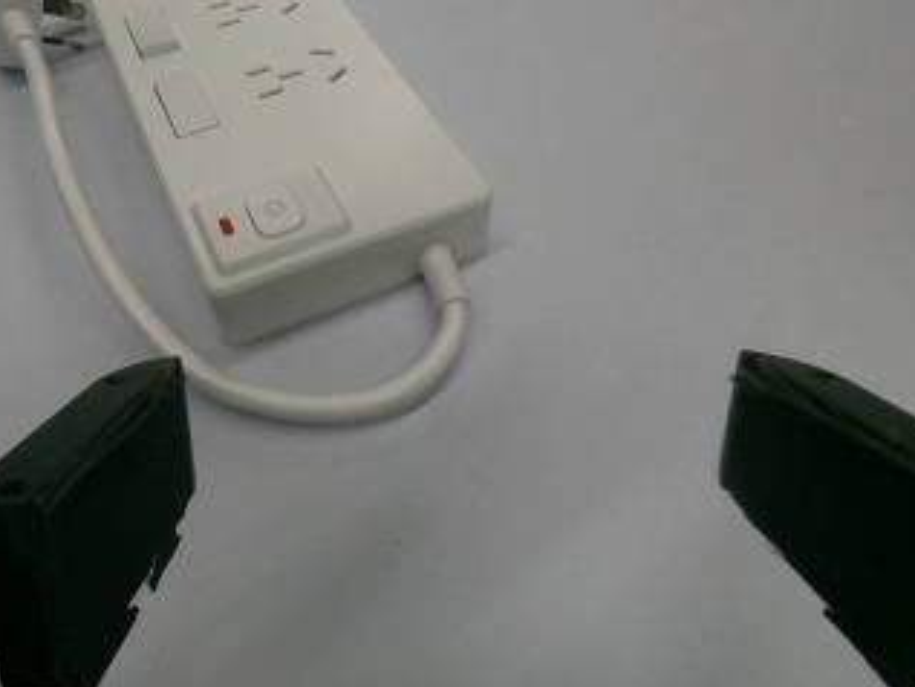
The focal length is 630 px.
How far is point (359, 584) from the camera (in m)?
0.147
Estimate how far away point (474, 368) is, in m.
0.178
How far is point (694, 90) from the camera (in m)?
0.247
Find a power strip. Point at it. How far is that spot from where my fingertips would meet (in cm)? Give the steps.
Where the fingertips would meet: pixel (443, 388), depth ≈ 11.4 cm
Power strip: pixel (318, 180), depth ≈ 18.0 cm
Forward = object depth − fingertip depth = 18.0 − 11.4 = 6.6 cm
Right of the fingertips ≈ -3.0 cm
Down from the fingertips ≈ -5.5 cm
Distance = √(forward² + right² + down²) = √(6.6² + (-3.0)² + (-5.5)²) = 9.1 cm
